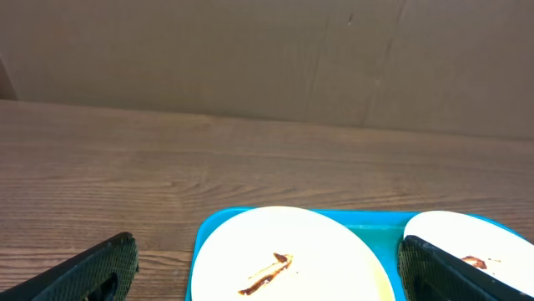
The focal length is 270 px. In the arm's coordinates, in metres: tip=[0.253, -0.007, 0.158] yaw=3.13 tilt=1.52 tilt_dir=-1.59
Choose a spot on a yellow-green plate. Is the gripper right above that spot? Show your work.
Yellow-green plate: at (287, 259)
Going straight down, the gripper lands: below the image
Offset right in the image ~ 0.041 m
Offset up in the image ~ 0.129 m
Image right, in the arm's axes = (cos(yaw), sin(yaw)) = (cos(3.13), sin(3.13)) = (-1.000, 0.012)
Image up, in the arm's axes = (-sin(yaw), cos(yaw)) = (-0.012, -1.000)
Move = offset right * image right + offset up * image up = 0.041 * (-1.000, 0.012) + 0.129 * (-0.012, -1.000) = (-0.043, -0.129) m
Goal = tip + move = (0.253, -0.007) + (-0.043, -0.129) = (0.210, -0.136) m
Distance to move = sqrt((-0.043)**2 + (-0.129)**2) = 0.136 m
Lined up (within 0.02 m)? 0.136 >= 0.02, so no
